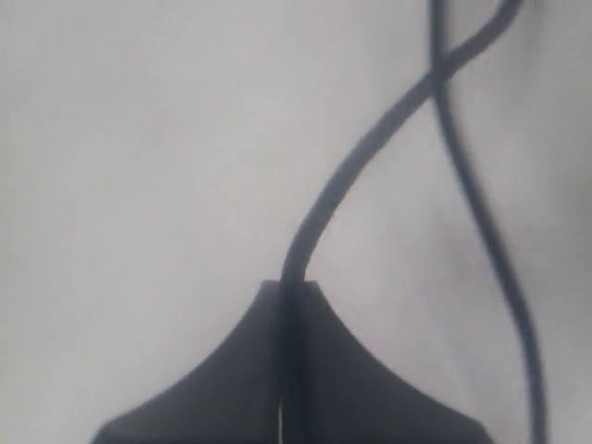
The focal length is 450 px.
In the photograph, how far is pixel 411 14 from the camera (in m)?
0.226

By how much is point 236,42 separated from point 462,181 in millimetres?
158

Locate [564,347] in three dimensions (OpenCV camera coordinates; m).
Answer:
(0.114, 0.062, 0.194)

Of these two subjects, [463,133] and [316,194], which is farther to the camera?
[316,194]

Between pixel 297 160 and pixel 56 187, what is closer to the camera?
pixel 297 160

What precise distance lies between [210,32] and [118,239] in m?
0.160

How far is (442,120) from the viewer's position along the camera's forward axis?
0.218 m

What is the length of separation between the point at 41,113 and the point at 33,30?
0.243 feet

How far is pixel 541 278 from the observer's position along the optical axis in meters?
0.198

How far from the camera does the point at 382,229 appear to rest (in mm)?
233

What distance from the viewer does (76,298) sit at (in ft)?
1.196

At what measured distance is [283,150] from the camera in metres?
0.262

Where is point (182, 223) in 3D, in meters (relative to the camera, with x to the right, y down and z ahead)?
(-0.074, 0.015, 0.301)

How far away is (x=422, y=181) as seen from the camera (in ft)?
0.732

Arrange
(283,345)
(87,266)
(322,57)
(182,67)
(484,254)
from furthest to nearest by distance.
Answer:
(87,266), (182,67), (322,57), (484,254), (283,345)

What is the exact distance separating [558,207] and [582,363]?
6.6 centimetres

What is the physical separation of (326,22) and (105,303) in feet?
0.831

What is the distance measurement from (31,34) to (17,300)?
235 millimetres

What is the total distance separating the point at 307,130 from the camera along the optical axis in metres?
0.255

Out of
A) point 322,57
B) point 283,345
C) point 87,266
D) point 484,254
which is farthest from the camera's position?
point 87,266

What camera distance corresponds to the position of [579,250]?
191 millimetres

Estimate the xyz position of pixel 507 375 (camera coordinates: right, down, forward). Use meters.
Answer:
(0.095, 0.078, 0.205)
